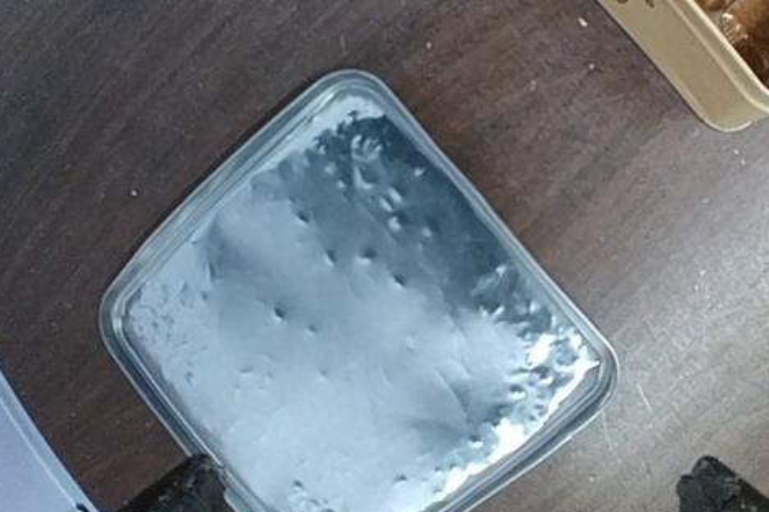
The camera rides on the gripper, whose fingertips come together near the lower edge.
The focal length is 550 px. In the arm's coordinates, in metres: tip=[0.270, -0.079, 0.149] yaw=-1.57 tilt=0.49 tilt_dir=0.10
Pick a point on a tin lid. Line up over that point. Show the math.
Tin lid: pixel (337, 326)
Where the gripper would land: (468, 356)
Offset right in the image ~ -0.058 m
Offset up in the image ~ 0.011 m
Image right, in the arm's axes = (cos(yaw), sin(yaw)) = (cos(-1.57), sin(-1.57)) = (0.001, -1.000)
Image up, in the arm's axes = (-sin(yaw), cos(yaw)) = (1.000, 0.001)
Move = offset right * image right + offset up * image up = -0.058 * (0.001, -1.000) + 0.011 * (1.000, 0.001) = (0.011, 0.058) m
Target = tip + move = (0.270, -0.079) + (0.011, 0.058) = (0.281, -0.021) m
Distance to move = sqrt(0.011**2 + 0.058**2) = 0.059 m
Lined up already (within 0.02 m)? 0.059 >= 0.02, so no
